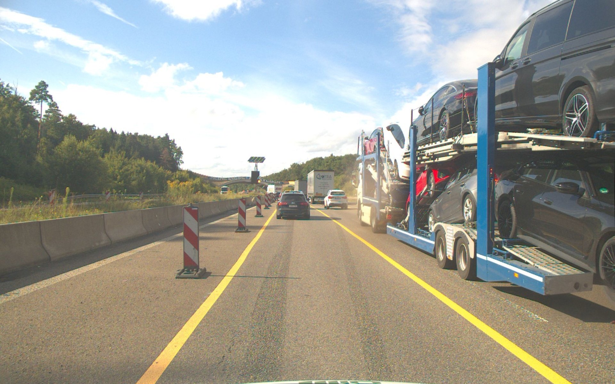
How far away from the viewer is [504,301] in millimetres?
7392

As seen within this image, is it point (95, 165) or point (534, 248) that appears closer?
point (534, 248)

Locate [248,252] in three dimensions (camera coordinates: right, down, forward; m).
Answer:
(-1.60, 1.52, 12.94)

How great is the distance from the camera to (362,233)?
63.0ft

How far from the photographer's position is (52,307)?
664cm

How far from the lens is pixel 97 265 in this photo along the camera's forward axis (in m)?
10.4

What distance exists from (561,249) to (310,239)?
10.2 metres

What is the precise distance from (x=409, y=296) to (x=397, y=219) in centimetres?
1049

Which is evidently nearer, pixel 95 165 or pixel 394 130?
pixel 394 130

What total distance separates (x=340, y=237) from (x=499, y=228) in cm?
990

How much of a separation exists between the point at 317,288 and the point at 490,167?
10.8 feet

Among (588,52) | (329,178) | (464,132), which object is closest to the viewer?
(588,52)

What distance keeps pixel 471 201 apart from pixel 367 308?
429 centimetres

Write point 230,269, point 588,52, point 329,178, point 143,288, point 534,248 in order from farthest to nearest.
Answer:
point 329,178 → point 230,269 → point 143,288 → point 534,248 → point 588,52

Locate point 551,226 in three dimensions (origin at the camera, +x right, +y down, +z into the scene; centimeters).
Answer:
(327, 49, 708)

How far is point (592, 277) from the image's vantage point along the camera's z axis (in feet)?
20.3

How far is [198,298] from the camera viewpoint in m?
7.39

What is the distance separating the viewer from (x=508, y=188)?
25.6 feet

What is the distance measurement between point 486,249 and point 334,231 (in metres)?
11.6

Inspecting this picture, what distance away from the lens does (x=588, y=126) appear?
6206 millimetres

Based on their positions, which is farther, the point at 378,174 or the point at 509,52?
the point at 378,174

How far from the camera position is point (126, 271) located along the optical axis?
384 inches

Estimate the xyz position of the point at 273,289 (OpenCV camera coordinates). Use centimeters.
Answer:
(-62, 152, 821)
